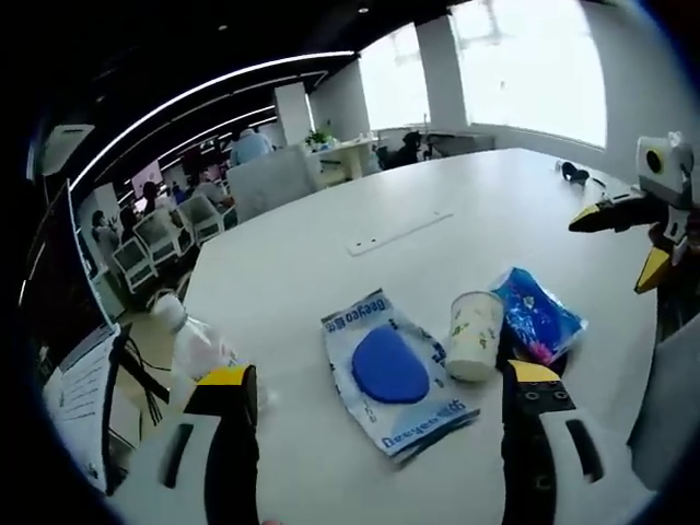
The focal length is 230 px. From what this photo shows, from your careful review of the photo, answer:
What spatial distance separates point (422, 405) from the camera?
20.9 cm

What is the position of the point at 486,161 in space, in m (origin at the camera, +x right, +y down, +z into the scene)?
(0.620, -0.589, 1.052)

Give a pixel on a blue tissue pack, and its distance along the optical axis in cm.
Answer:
(538,317), 22.7 cm

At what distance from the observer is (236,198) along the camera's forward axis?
0.984 meters

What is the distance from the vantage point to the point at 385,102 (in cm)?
324.1

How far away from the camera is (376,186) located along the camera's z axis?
871mm

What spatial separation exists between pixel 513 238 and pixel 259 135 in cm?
248.7

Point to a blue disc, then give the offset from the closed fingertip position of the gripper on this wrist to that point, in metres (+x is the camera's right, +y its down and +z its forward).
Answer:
(391,370), offset (0.024, 0.064, 0.121)

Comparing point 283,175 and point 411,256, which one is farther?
point 283,175

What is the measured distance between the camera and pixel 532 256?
1.227ft

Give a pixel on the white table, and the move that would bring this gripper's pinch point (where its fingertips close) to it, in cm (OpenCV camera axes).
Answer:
(327, 220), offset (-12.9, -19.5, 54.0)

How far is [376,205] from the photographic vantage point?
0.697 meters

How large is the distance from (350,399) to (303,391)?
6.6 centimetres

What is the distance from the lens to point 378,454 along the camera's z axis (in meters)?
0.176

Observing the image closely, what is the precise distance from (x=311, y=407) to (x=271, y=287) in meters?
0.276

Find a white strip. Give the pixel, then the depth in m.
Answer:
(399, 233), 0.519 m

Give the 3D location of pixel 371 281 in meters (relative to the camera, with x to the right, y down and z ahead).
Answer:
(-0.001, 0.021, 0.399)

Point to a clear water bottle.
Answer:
[193, 350]

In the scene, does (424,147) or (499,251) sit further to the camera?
(424,147)

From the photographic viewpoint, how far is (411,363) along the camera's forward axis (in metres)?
0.249

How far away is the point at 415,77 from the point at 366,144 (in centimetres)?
134.0

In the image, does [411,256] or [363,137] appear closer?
[411,256]
